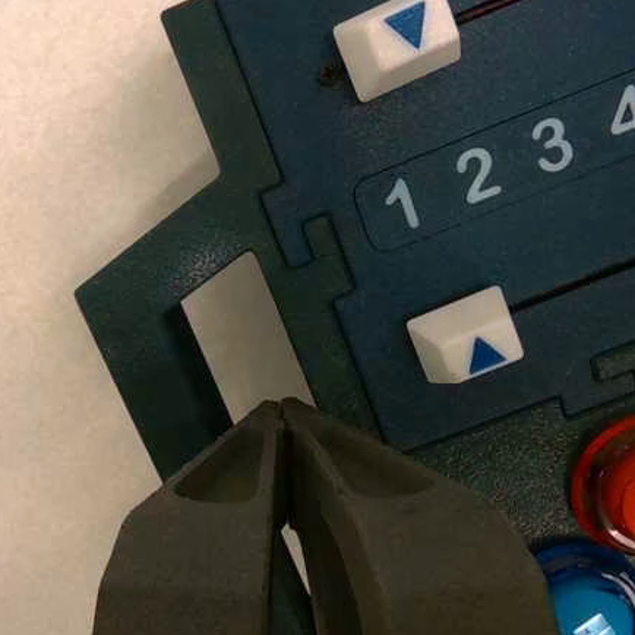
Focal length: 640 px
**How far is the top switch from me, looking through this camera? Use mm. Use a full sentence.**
The depth of the top switch is 102 mm.

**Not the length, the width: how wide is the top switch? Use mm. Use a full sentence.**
Width-wise, the top switch comes in at 18 mm.

